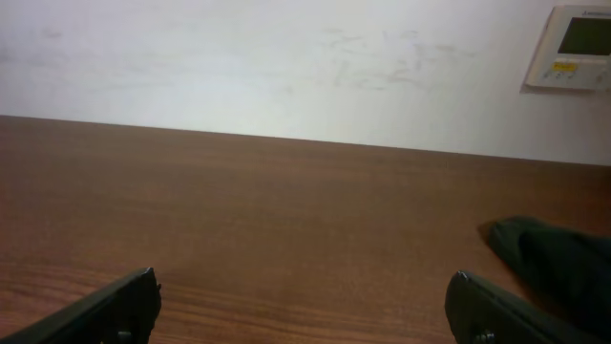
how far forward must the claw go to be level with the black fabric at pixel (558,258)
[A] 34.4 centimeters [B] 17.5 centimeters [C] 68.0 centimeters [D] 8.8 centimeters
[B] 17.5 centimeters
How far laterally do the gripper fingers have to travel to be aligned with the black fabric at pixel (558,258)?
[A] right 25.7 centimeters [B] left 25.7 centimeters
[A] right 25.7 centimeters
